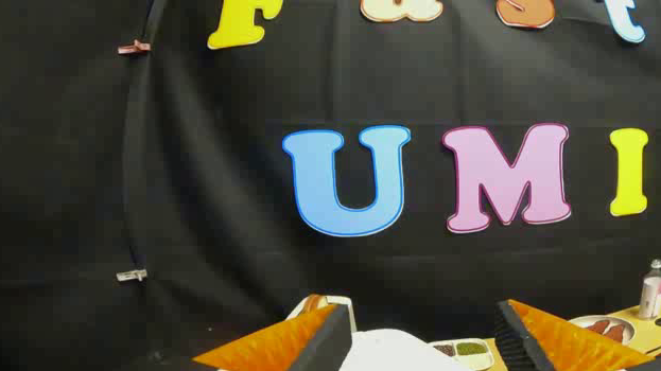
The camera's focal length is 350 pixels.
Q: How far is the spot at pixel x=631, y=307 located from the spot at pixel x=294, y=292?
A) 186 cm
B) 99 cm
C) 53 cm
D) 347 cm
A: B) 99 cm
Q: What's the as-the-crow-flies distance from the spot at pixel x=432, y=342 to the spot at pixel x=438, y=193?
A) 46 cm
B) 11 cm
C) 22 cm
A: A) 46 cm
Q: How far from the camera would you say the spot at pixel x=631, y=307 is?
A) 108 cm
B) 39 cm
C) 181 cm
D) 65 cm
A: D) 65 cm
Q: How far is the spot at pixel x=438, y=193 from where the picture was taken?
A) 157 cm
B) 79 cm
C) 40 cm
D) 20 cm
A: B) 79 cm
